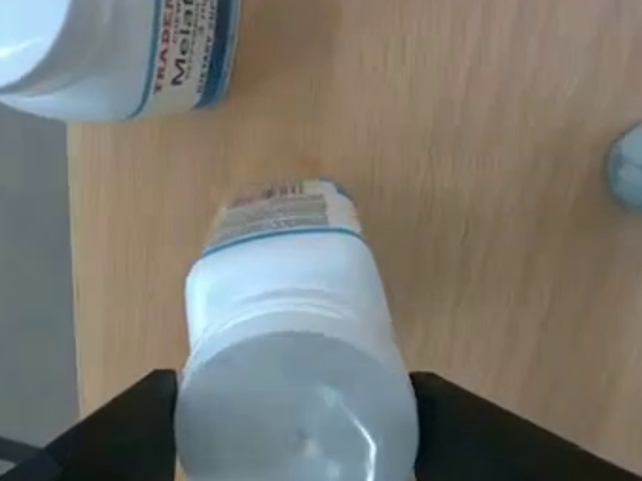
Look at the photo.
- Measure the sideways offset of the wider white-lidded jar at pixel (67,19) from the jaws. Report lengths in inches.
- left: 1.4in
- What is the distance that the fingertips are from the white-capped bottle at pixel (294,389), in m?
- 0.019m
